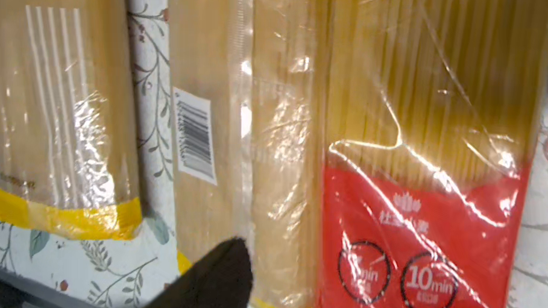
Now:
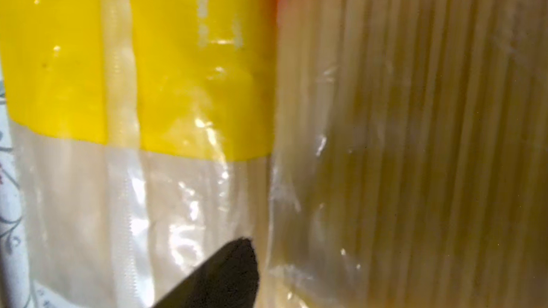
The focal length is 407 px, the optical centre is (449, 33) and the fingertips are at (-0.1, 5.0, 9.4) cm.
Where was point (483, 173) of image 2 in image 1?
out of view
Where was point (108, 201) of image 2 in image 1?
[228, 23]
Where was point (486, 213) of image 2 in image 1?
[466, 22]
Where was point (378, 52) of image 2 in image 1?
out of view
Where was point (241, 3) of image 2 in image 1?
out of view
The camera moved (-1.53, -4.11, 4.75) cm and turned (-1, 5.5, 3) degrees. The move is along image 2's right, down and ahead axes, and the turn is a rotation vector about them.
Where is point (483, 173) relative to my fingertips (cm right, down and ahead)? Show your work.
Same point in image 1: out of view, so can't triangulate
Depth by eye ≈ 8.2 cm
Right of the camera = (x - centre x) · depth / focal length = (483 - 449) · 8.2 / 407 = 0.7 cm
Down from the camera = (y - centre y) · depth / focal length = (173 - 33) · 8.2 / 407 = 2.8 cm
Offset = (right, down, depth) - fingertips = (0.7, 2.8, 8.2) - (-0.1, 5.0, 9.4) = (0.8, -2.2, -1.2) cm
Between the fingers? no
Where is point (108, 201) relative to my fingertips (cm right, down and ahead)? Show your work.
Same point in image 1: (228, 23)
Lens distortion: small
Corrected for the turn = (228, 23) rotated by (1, -5.5, -3) degrees = (174, 28)
Disparity in y = 28 - 201 = -173 px
Pixels from centre = 28 - 33 = -5 px
Depth = (focal length · move down - pixels from centre · move ahead) / disparity = (407 · (-4.11) - (-5) · 4.75) / (-173) = (-1672.77 - (-23.75)) / (-173) = -1649.02 / (-173) = 9.5 cm
Right of the camera ≈ -8.0 cm
Down from the camera ≈ 3.7 cm
Offset = (right, down, depth) - fingertips = (-8.0, 3.7, 9.5) - (-0.1, 5.0, 9.4) = (-7.9, -1.3, 0.1) cm
Between the fingers? no
